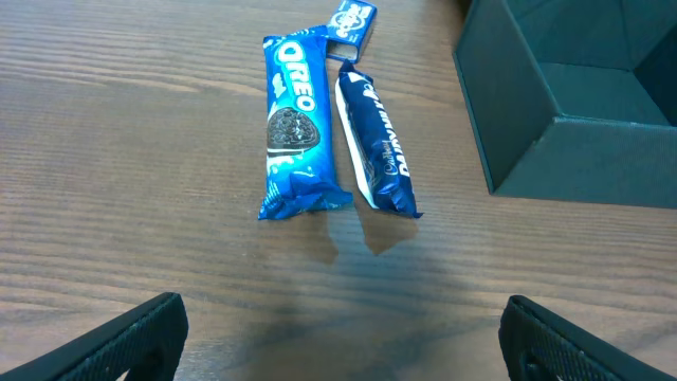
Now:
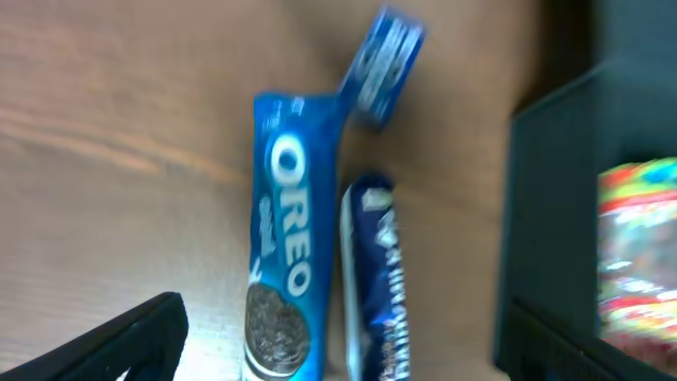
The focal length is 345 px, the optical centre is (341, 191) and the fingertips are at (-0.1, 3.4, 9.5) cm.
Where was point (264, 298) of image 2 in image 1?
[280, 115]
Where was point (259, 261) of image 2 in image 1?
[275, 102]
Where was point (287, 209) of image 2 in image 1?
[292, 70]
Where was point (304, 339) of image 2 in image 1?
[314, 132]
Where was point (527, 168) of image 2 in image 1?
[470, 63]
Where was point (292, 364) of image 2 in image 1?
[306, 144]
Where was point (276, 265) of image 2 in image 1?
[288, 96]
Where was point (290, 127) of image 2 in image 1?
[289, 39]
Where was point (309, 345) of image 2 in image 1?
[318, 137]
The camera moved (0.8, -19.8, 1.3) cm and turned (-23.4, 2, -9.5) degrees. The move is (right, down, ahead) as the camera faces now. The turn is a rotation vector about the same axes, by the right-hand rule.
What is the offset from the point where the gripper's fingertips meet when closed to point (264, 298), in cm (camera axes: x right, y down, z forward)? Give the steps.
Match in image 1: (280, 115)
Lens distortion: small
Without the rotation = (280, 115) rotated by (23.4, -2, 9.5) degrees = (283, -72)
Shift in y = -72 - 298 = -370 px
Pixels from centre = -72 - 191 = -263 px
Depth = (focal length × move down - pixels from centre × move ahead) / shift = (345 × (-19.8) - (-263) × 1.3) / (-370) = (-6831 - (-341.9)) / (-370) = -6489.1 / (-370) = 17.5 cm
Right of the camera = (x - centre x) × depth / focal length = (264 - 341) × 17.5 / 345 = -3.9 cm
Down from the camera = (y - centre y) × depth / focal length = (298 - 191) × 17.5 / 345 = 5.4 cm
Offset = (right, down, depth) - fingertips = (-3.9, 5.4, 17.5) - (-0.1, 3.4, 9.5) = (-3.8, 2.0, 8.0) cm
If I closed now, would that point be between the fingertips? no
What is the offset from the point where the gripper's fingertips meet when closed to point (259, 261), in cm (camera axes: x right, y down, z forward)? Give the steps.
Match in image 1: (275, 102)
Lens distortion: small
Without the rotation = (275, 102) rotated by (23.4, -2, 9.5) degrees = (278, -93)
Shift in y = -93 - 261 = -354 px
Pixels from centre = -93 - 191 = -284 px
Depth = (focal length × move down - pixels from centre × move ahead) / shift = (345 × (-19.8) - (-284) × 1.3) / (-354) = (-6831 - (-369.2)) / (-354) = -6461.8 / (-354) = 18.3 cm
Right of the camera = (x - centre x) × depth / focal length = (259 - 341) × 18.3 / 345 = -4.3 cm
Down from the camera = (y - centre y) × depth / focal length = (261 - 191) × 18.3 / 345 = 3.7 cm
Offset = (right, down, depth) - fingertips = (-4.3, 3.7, 18.3) - (-0.1, 3.4, 9.5) = (-4.2, 0.3, 8.8) cm
If I closed now, would that point be between the fingertips? no
